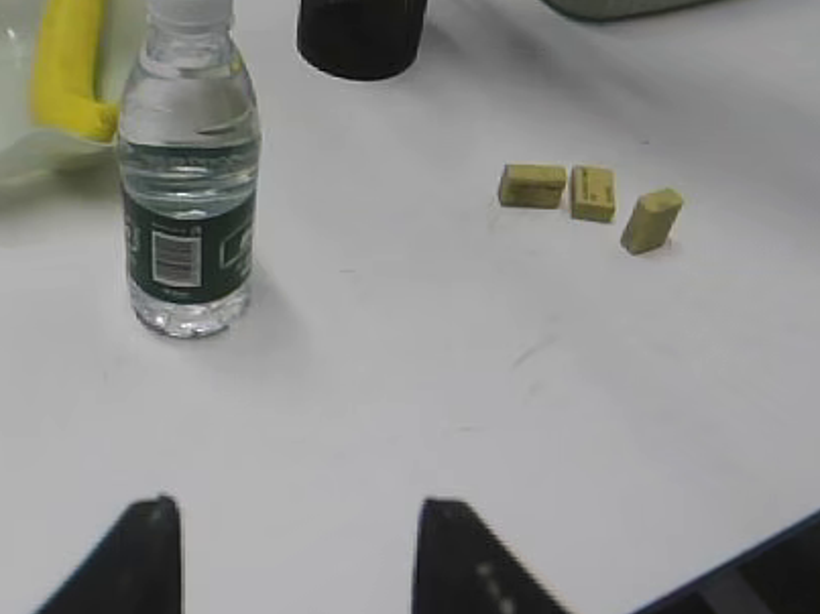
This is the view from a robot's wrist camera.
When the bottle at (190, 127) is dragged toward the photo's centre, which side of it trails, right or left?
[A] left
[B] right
[A]
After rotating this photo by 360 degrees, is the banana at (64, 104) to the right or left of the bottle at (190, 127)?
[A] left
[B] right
[A]
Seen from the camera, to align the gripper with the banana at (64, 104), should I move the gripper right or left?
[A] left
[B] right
[A]
